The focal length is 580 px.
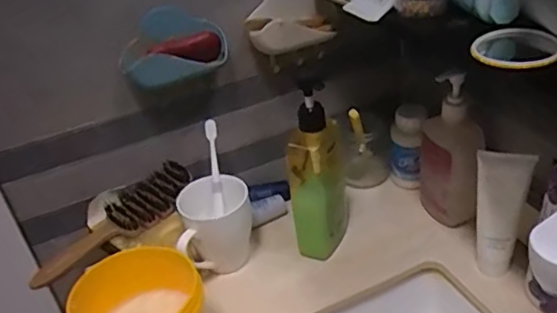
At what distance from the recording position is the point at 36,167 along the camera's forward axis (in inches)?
27.54

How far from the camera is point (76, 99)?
33.98 inches

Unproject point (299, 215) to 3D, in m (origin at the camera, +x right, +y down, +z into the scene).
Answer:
(0.027, 0.073, 0.708)

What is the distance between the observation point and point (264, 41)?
69.9 centimetres

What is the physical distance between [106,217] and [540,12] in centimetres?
51.8

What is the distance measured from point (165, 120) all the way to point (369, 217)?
0.294m

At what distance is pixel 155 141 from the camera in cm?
73.5

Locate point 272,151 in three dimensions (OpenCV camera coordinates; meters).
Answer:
(-0.008, -0.007, 0.801)

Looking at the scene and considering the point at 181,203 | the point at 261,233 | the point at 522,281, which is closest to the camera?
the point at 522,281

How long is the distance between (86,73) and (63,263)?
25.7 cm

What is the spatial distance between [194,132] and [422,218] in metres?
0.310

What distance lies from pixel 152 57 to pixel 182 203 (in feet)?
0.567

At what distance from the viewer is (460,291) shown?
67.1cm

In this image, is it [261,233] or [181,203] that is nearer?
[181,203]

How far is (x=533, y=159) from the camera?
1.884ft

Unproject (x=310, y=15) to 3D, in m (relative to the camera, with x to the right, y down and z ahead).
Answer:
(0.039, -0.170, 0.701)

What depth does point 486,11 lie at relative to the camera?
49.8 centimetres

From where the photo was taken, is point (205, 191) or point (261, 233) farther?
point (261, 233)

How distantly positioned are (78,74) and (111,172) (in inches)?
5.41

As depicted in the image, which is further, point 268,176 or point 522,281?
point 268,176

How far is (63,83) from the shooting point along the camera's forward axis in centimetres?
79.3

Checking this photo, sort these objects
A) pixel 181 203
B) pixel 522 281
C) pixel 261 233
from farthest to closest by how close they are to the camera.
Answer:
pixel 261 233 > pixel 181 203 > pixel 522 281

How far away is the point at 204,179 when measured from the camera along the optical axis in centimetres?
70.3
